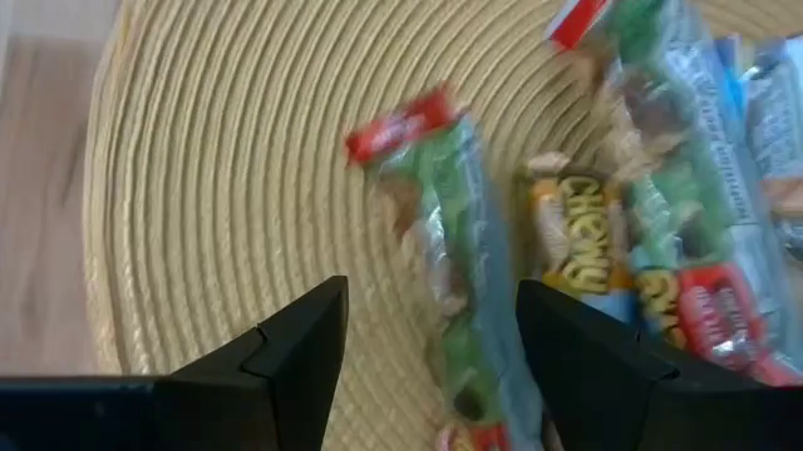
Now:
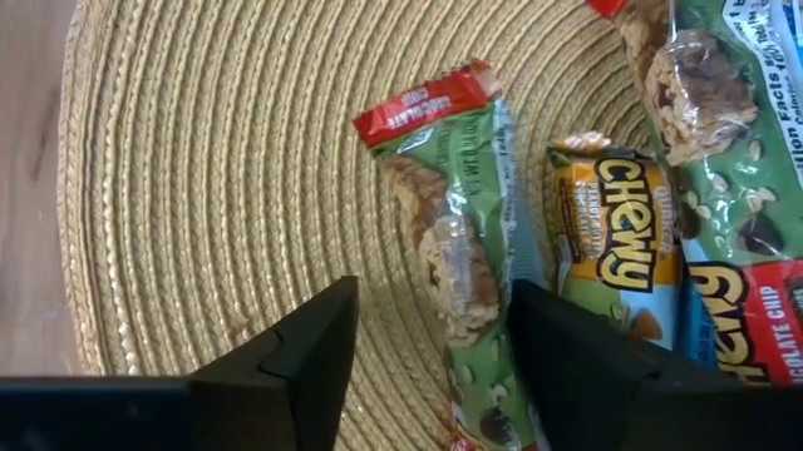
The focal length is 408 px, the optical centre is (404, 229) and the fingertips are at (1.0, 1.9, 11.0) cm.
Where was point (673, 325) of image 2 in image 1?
[630, 323]
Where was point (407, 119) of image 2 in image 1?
[389, 136]
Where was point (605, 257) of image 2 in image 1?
[568, 264]
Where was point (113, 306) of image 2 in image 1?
[130, 312]
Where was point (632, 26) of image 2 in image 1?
[586, 60]
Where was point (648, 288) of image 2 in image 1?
[606, 291]
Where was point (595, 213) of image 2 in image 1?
[559, 224]
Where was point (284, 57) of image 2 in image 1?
[281, 89]
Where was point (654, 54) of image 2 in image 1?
[603, 84]
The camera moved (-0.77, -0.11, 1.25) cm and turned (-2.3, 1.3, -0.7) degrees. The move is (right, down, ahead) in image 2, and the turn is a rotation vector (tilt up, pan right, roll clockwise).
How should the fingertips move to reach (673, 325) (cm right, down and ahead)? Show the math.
In image 1: (630, 323)
Lens distortion: small
With the camera's turn undone = (630, 323) rotated by (2.3, -1.3, 0.7) degrees = (615, 308)
Disparity in x = 615 - 673 = -58 px
Pixels from centre = 615 - 404 = 211 px
Depth = (focal length · move right - pixels from centre · move ahead) / disparity = (408 · (-0.77) - 211 · 1.25) / (-58) = (-314.16 - 263.75) / (-58) = -577.91 / (-58) = 10.0 cm
Right of the camera = (x - centre x) · depth / focal length = (673 - 404) · 10.0 / 408 = 6.6 cm
Down from the camera = (y - centre y) · depth / focal length = (325 - 229) · 10.0 / 408 = 2.4 cm
From the fingertips = (right, down, depth) - fingertips = (6.6, 2.4, 10.0) - (1.0, 1.9, 11.0) = (5.6, 0.5, -1.0) cm
Is that point where the fingertips would close? no
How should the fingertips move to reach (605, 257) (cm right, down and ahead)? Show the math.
In image 1: (568, 264)
Lens distortion: small
With the camera's turn undone = (568, 264) rotated by (2.3, -1.3, 0.7) degrees = (557, 249)
Disparity in x = 557 - 605 = -48 px
Pixels from centre = 557 - 404 = 153 px
Depth = (focal length · move right - pixels from centre · move ahead) / disparity = (408 · (-0.77) - 153 · 1.25) / (-48) = (-314.16 - 191.25) / (-48) = -505.41 / (-48) = 10.5 cm
Right of the camera = (x - centre x) · depth / focal length = (605 - 404) · 10.5 / 408 = 5.2 cm
Down from the camera = (y - centre y) · depth / focal length = (257 - 229) · 10.5 / 408 = 0.7 cm
From the fingertips = (right, down, depth) - fingertips = (5.2, 0.7, 10.5) - (1.0, 1.9, 11.0) = (4.2, -1.2, -0.5) cm
Is that point where the fingertips would close? maybe
